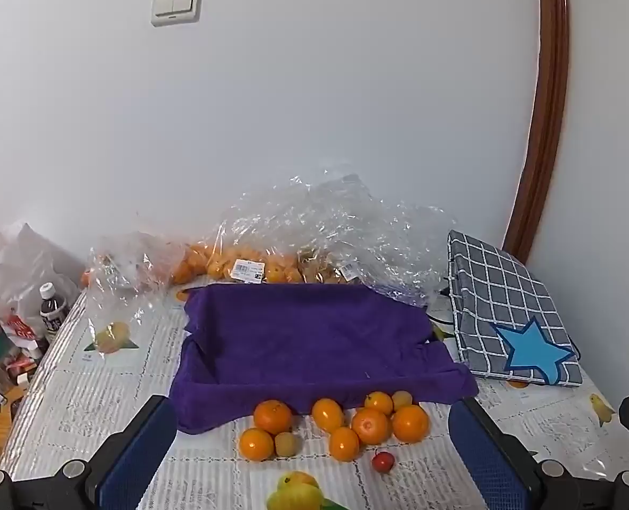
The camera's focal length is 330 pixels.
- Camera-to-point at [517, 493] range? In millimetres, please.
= 52
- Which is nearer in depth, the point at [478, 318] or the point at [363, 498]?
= point at [363, 498]
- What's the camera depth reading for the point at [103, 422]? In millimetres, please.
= 283
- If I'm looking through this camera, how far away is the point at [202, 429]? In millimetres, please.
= 298
